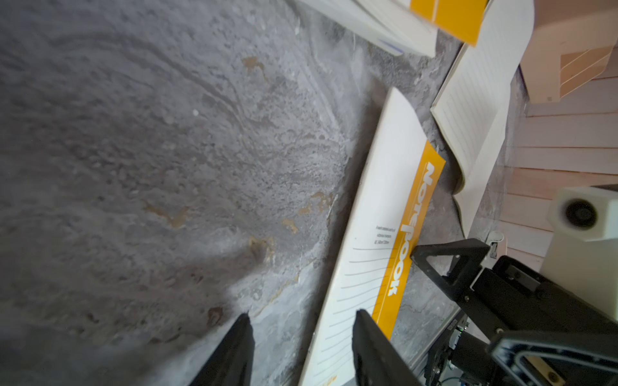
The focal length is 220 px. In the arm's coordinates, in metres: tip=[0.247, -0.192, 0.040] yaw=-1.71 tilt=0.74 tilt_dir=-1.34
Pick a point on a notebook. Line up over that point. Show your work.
Notebook: at (475, 91)
Spot straight below the gripper: (273, 291)
Error right in the image ≈ 0.231 m
Error up in the image ≈ 0.118 m
Image right, in the arm's axes = (cos(yaw), sin(yaw)) = (cos(-1.71), sin(-1.71)) = (-0.139, -0.990)
Image up, in the arm's axes = (-sin(yaw), cos(yaw)) = (0.990, -0.139)
Move = error right * image right + error up * image up = 0.231 * (-0.139, -0.990) + 0.118 * (0.990, -0.139) = (0.085, -0.245) m
Goal = tip + move = (0.247, -0.192) + (0.085, -0.245) = (0.332, -0.437) m
Distance to move = sqrt(0.085^2 + (-0.245)^2) = 0.259 m
Lined up before moving (within 0.02 m)? 0.259 >= 0.02, so no
